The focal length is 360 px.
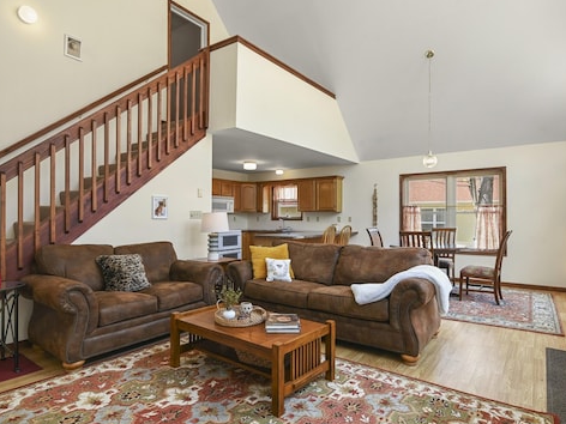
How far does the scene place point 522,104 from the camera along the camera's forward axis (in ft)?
17.6

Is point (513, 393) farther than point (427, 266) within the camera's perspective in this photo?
No

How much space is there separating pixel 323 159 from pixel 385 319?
454cm

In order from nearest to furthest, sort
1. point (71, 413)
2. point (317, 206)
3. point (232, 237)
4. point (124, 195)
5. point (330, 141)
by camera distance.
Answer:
point (71, 413)
point (124, 195)
point (232, 237)
point (330, 141)
point (317, 206)

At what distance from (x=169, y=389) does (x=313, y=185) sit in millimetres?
6021

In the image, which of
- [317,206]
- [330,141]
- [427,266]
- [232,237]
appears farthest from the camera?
[317,206]

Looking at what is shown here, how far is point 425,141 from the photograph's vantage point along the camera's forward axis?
258 inches

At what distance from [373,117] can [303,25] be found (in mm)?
1962

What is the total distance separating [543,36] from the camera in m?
4.50

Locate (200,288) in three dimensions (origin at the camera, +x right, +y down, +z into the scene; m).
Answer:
(-0.86, 0.81, 3.87)

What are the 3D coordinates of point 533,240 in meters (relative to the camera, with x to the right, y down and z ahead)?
(4.12, 0.46, 5.87)

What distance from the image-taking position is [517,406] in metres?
2.24

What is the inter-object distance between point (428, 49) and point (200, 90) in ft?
10.7

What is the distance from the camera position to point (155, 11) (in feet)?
18.0

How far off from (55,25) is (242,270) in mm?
3634

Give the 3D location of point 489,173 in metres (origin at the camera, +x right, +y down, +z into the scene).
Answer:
(3.62, -0.68, 6.25)

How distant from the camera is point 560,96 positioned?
5080 millimetres

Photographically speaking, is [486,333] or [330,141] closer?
[486,333]

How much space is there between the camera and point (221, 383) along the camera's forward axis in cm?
258

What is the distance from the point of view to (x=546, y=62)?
4748mm

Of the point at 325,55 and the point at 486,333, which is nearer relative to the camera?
the point at 486,333

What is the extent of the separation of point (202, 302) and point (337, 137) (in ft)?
13.6

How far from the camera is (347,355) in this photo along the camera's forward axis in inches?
125
